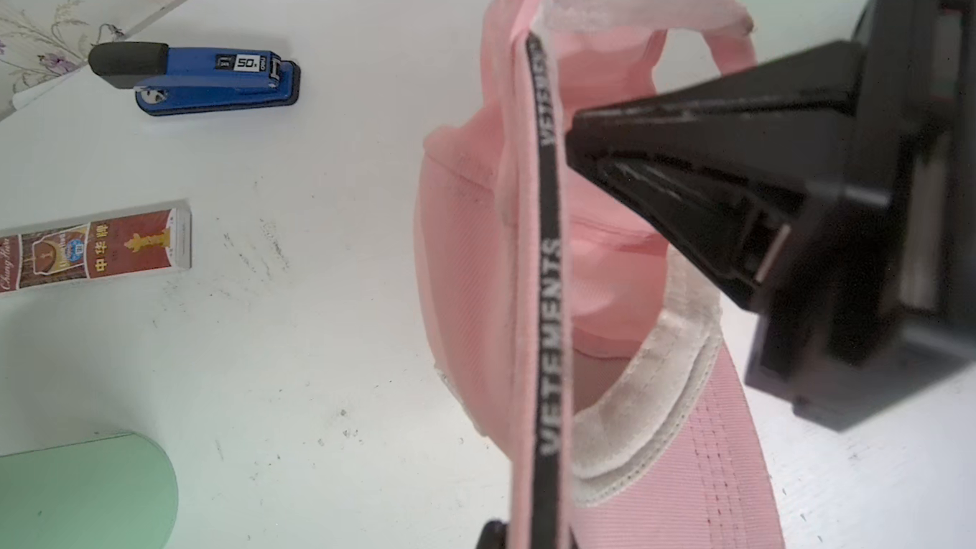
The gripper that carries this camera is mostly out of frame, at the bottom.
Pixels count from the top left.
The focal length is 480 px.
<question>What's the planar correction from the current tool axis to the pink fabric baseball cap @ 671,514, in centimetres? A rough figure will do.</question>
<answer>right by 5 cm / down by 5 cm</answer>
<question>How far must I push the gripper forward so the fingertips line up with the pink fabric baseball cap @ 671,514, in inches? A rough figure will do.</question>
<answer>2 in</answer>
